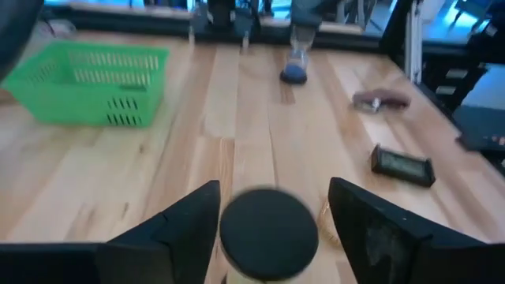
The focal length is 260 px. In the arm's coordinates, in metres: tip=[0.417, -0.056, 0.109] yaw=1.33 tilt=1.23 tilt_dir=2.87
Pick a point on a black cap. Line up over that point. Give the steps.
Black cap: pixel (268, 229)
Where the gripper would land: (271, 217)
Error right in the image ≈ -0.001 m
Error up in the image ≈ -0.007 m
Image right, in the arm's axes = (cos(yaw), sin(yaw)) = (cos(1.33), sin(1.33)) = (0.238, 0.971)
Image up, in the arm's axes = (-sin(yaw), cos(yaw)) = (-0.971, 0.238)
Move = error right × image right + error up × image up = -0.001 × (0.238, 0.971) + (-0.007) × (-0.971, 0.238) = (0.007, -0.003) m
New position = tip + move = (0.417, -0.056) + (0.007, -0.003) = (0.424, -0.059) m
Length of the move = √(0.007² + (-0.003)²) = 0.008 m
Lined up before the move (within 0.02 m)? 0.008 < 0.02, so yes
